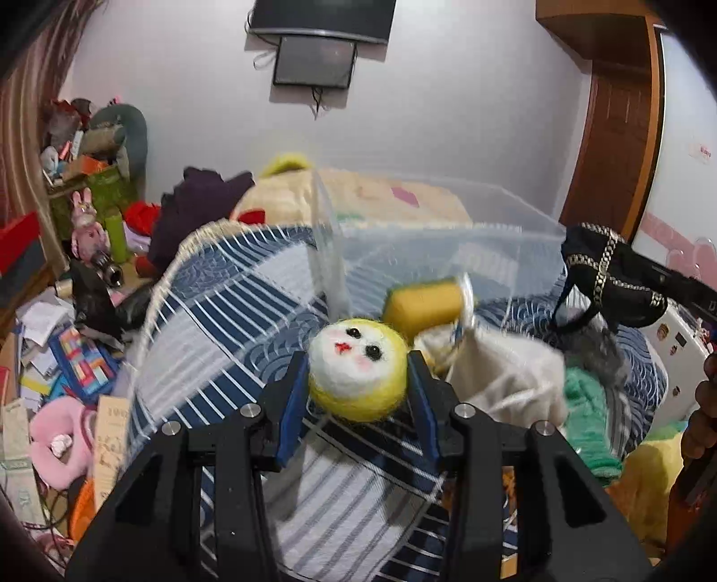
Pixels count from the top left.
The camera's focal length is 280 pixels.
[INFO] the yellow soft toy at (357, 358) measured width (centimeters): 4.0
